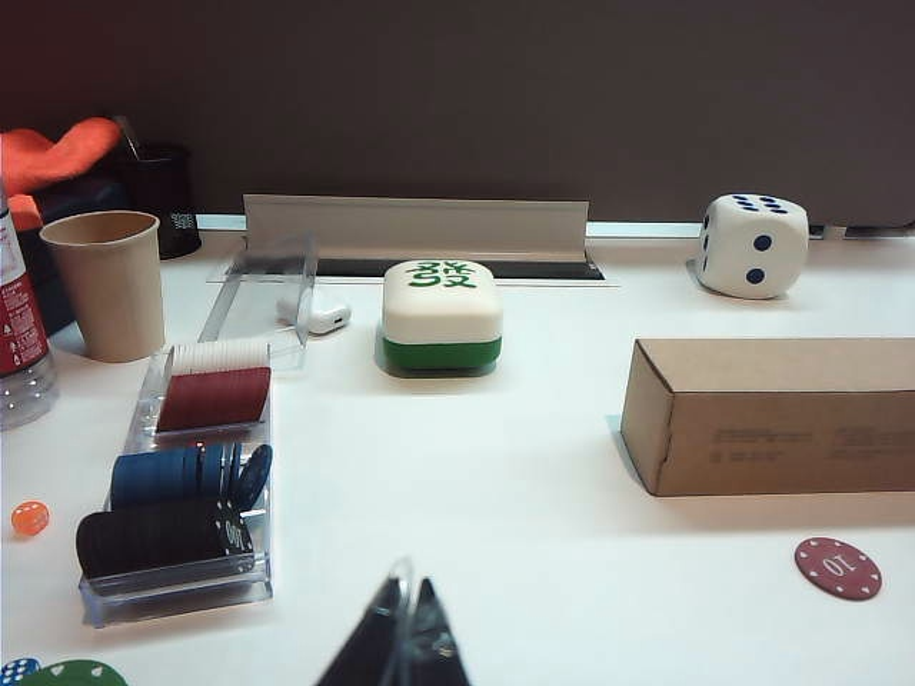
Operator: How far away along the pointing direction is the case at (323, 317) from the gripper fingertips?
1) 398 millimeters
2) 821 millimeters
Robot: 1) 398 millimeters
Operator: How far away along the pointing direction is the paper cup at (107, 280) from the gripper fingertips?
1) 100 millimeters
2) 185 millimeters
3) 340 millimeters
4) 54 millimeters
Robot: 3) 340 millimeters
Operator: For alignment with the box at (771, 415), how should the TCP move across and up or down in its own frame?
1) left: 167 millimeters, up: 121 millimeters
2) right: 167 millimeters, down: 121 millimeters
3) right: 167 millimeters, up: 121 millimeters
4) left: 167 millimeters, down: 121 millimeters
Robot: 2) right: 167 millimeters, down: 121 millimeters
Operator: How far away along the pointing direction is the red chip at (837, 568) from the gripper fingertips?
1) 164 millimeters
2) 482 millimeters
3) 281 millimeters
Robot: 1) 164 millimeters
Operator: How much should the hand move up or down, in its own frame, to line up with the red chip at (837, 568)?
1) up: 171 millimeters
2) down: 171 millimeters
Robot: 2) down: 171 millimeters
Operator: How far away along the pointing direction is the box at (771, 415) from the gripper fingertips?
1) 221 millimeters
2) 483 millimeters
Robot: 1) 221 millimeters
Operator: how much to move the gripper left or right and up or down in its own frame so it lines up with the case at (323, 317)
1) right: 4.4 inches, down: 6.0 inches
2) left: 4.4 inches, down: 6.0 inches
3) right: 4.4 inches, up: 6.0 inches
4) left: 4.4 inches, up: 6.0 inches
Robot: 2) left: 4.4 inches, down: 6.0 inches
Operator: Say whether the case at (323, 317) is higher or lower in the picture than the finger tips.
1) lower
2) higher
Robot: 2) higher
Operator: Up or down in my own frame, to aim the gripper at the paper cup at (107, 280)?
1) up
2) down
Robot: 2) down
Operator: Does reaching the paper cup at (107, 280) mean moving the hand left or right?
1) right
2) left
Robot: 2) left
